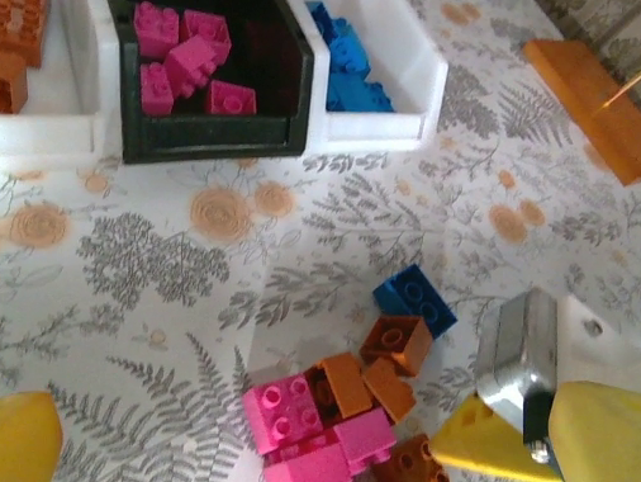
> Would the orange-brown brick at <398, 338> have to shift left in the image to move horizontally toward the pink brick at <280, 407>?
yes
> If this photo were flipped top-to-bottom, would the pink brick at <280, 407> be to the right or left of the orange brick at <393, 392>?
left
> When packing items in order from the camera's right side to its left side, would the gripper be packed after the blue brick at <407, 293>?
yes
